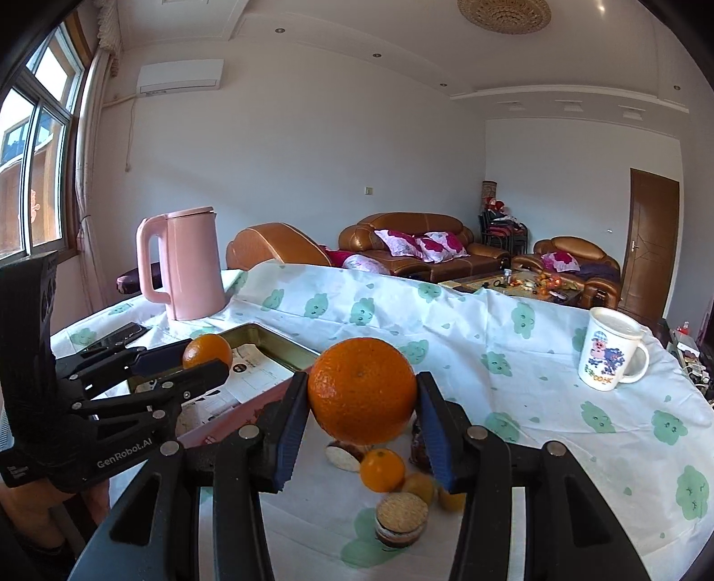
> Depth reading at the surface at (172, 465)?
Maybe 5.2 centimetres.
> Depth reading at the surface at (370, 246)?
Maybe 270.3 centimetres.
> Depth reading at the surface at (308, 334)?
Maybe 43.6 centimetres.
